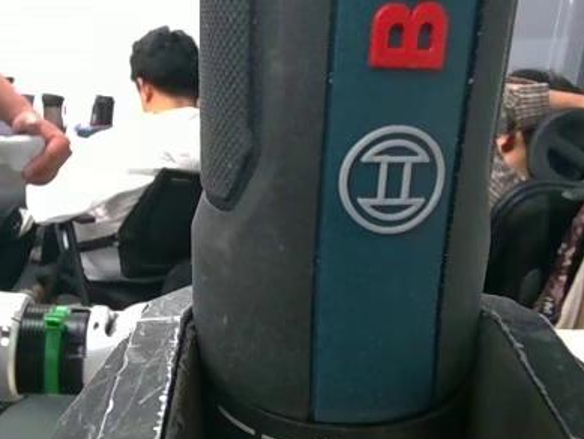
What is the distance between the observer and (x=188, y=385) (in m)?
0.071

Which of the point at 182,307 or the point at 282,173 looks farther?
the point at 182,307

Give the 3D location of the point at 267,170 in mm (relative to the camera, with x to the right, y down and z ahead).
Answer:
(-3, -5, 64)

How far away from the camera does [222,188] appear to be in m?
0.068

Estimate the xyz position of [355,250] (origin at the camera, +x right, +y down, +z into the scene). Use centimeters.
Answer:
(0.7, 0.3, 6.5)

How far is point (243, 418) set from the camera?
0.074 m

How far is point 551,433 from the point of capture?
6.2 centimetres

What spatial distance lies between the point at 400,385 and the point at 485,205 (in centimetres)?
2.4

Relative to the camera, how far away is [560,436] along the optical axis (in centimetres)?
6.1

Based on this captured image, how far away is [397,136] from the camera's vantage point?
6.2cm

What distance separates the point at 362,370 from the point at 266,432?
0.049 ft

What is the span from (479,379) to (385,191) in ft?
0.105

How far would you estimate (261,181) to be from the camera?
2.53 inches

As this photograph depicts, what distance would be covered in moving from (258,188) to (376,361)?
0.96 inches

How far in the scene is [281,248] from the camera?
65 millimetres

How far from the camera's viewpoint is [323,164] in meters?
0.062

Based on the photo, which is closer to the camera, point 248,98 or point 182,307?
point 248,98

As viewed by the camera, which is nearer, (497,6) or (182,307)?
(497,6)

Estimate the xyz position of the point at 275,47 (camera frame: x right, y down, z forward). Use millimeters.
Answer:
(-2, -17, 61)

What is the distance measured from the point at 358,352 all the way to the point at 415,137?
0.025 m

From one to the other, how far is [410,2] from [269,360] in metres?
0.042
